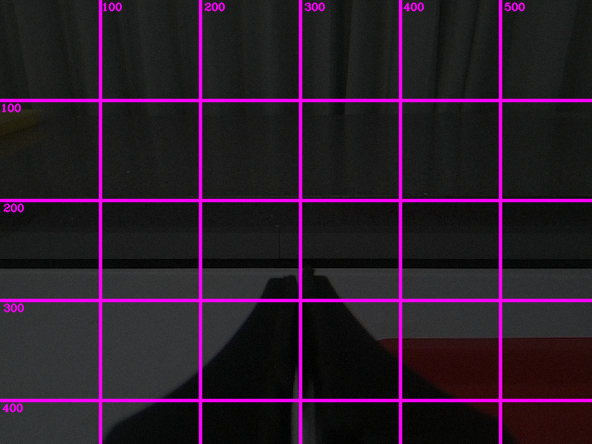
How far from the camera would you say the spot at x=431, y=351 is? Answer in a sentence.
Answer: As far as I can tell, the spot at x=431, y=351 is 37.6 cm from the camera.
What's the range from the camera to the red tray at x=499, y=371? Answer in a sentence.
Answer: The estimated depth of the red tray at x=499, y=371 from the camera is 37.4 cm.
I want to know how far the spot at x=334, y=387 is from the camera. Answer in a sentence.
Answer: The distance from the camera to the spot at x=334, y=387 comes out to 7.1 cm.
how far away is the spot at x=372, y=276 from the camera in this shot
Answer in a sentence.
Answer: The camera sees the spot at x=372, y=276 at a depth of 55.4 cm.
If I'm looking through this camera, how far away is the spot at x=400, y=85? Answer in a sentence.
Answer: Looking through the camera, the spot at x=400, y=85 is about 109.8 cm away.
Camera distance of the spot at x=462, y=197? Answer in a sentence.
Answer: Measured from the camera, the spot at x=462, y=197 is 53.1 cm away.
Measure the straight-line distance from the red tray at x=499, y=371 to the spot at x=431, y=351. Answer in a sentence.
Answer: The red tray at x=499, y=371 and the spot at x=431, y=351 sit about 5.7 cm from each other.
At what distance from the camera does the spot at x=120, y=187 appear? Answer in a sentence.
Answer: Relative to the camera, the spot at x=120, y=187 sits at a depth of 59.5 cm.
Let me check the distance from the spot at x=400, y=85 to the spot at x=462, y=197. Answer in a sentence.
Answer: A string stretched from the spot at x=400, y=85 to the spot at x=462, y=197 would measure 63.3 cm.
